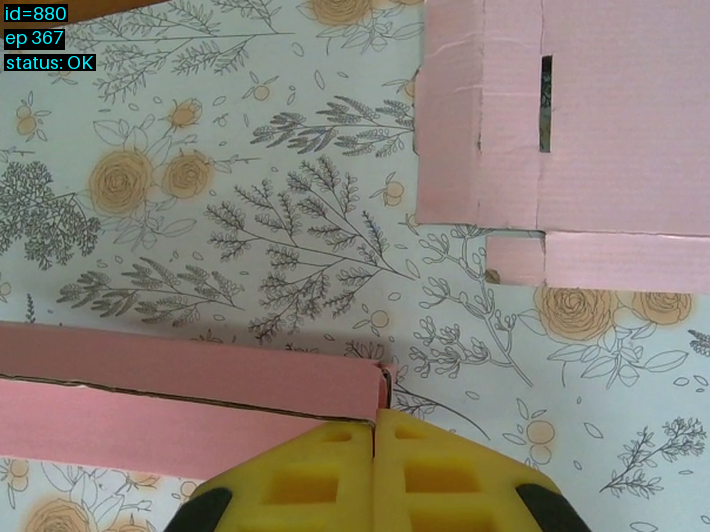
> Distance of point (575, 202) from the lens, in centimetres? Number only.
22.4
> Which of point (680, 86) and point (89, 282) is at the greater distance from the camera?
point (89, 282)
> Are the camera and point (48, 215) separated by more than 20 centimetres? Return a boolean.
true
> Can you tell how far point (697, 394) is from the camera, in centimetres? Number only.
20.9
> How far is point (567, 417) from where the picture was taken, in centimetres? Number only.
21.6
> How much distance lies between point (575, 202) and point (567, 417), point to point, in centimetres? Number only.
10.5
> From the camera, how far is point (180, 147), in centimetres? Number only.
27.0
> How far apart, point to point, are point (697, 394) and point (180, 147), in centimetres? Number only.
30.0
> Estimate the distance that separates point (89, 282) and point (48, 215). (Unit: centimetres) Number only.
5.2
